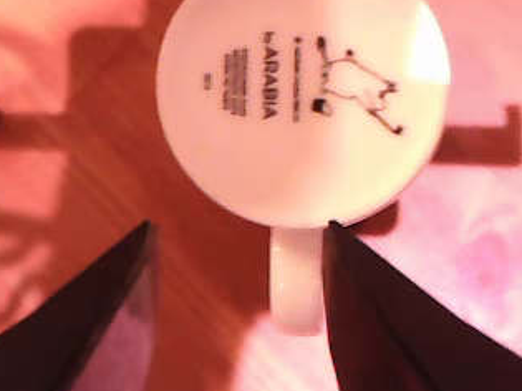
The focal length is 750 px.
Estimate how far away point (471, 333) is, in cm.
9.2
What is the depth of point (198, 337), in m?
0.258
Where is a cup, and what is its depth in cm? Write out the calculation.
Pixel: (304, 72)
Edges: (164, 36), (401, 190)
Apparent size = √((401 - 164)² + (190 - 36)²) = 283 px
Physical size ≈ 6.8 cm
Depth = focal length · physical size / apparent size = 750 · 6.8 / 283 = 18.0 cm
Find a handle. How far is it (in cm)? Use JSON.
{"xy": [295, 287], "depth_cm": 18.5}
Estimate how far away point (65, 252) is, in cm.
26.8
